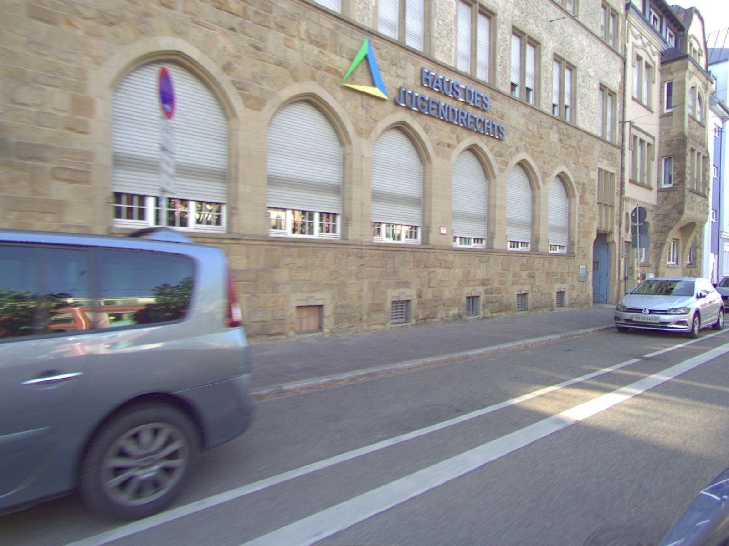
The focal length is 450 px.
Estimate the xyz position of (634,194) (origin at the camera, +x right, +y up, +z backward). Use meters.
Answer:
(11.98, 3.34, -20.43)

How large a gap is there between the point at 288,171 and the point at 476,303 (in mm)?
6914

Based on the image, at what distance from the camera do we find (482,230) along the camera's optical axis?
1342 centimetres

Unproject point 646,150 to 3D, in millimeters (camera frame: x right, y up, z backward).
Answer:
(13232, 5532, -21583)

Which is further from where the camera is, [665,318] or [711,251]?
[711,251]

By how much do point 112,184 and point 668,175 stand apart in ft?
81.7

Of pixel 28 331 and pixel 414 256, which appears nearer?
pixel 28 331

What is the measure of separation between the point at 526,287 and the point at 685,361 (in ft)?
22.2

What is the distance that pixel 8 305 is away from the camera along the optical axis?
7.61ft

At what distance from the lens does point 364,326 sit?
10076mm

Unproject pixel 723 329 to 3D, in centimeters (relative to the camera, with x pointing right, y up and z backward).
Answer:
(943, -142, -1217)

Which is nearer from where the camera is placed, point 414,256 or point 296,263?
point 296,263

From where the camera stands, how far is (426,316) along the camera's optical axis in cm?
1144

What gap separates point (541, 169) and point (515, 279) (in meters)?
3.78

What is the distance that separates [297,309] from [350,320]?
4.17 ft

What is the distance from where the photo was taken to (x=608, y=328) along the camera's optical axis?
40.1 feet

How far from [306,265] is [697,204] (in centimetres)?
2247

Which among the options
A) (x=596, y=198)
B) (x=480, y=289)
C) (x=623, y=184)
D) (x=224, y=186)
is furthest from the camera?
(x=623, y=184)

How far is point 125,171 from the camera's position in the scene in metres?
6.98

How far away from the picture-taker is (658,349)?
8.95m

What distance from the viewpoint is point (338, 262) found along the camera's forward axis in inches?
375

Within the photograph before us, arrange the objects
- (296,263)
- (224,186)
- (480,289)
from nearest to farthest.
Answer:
1. (224,186)
2. (296,263)
3. (480,289)

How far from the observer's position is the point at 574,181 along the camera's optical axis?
16.7m
